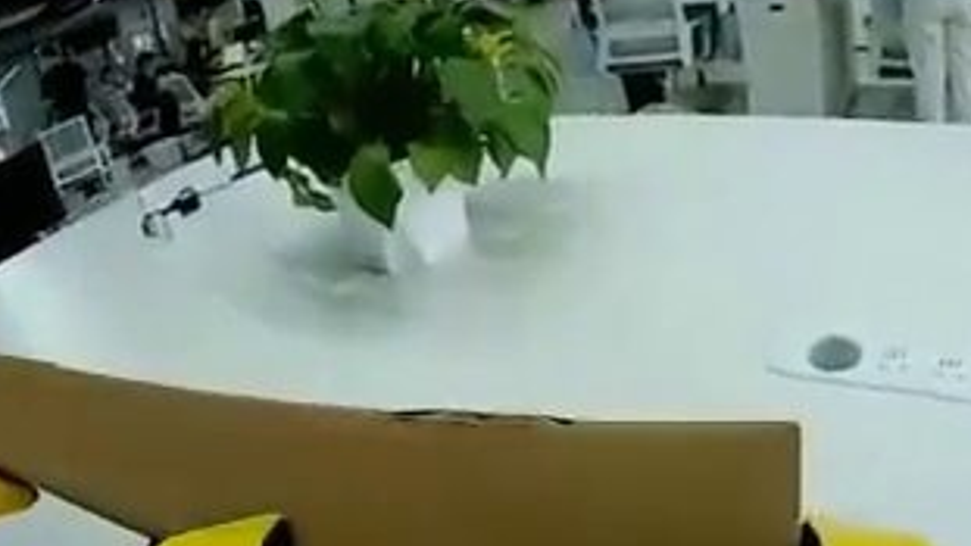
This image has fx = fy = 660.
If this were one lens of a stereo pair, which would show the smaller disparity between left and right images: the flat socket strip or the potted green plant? the potted green plant
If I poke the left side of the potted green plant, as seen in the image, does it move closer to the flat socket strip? yes
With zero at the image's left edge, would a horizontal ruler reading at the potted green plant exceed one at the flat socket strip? no
